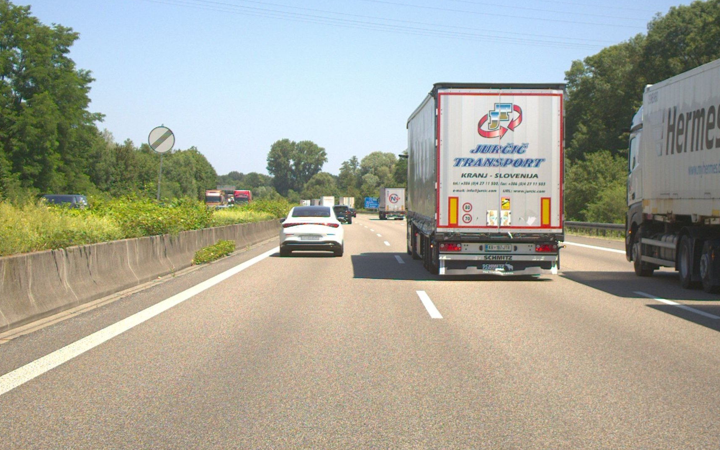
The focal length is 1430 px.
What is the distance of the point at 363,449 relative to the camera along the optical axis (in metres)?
9.00

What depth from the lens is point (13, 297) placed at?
56.5 ft

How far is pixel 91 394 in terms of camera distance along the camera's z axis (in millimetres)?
11429

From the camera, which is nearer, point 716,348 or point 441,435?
point 441,435

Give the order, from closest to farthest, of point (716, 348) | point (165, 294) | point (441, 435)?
point (441, 435) < point (716, 348) < point (165, 294)

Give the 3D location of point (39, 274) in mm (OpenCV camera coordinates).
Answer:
(-4182, 639, 18669)

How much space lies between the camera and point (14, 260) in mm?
17415

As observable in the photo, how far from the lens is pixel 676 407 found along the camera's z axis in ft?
35.8

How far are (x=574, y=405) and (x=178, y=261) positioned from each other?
21.0 metres

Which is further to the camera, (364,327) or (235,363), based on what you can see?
(364,327)

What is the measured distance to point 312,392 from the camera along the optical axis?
11679 mm

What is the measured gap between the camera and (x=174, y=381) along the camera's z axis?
485 inches

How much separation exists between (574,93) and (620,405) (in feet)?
54.7

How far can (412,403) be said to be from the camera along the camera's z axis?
1103 centimetres

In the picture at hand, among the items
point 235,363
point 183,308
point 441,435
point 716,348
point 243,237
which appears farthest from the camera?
point 243,237

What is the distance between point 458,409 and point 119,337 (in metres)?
6.45

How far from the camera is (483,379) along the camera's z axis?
41.2 ft

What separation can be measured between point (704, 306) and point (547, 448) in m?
13.5

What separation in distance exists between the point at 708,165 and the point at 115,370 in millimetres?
14615

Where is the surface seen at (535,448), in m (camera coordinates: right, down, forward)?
(1.09, 1.39, 8.95)

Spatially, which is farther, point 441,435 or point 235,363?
point 235,363

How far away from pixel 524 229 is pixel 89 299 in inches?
369

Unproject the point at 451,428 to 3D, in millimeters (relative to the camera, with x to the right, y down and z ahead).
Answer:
(624, 1382, 9809)
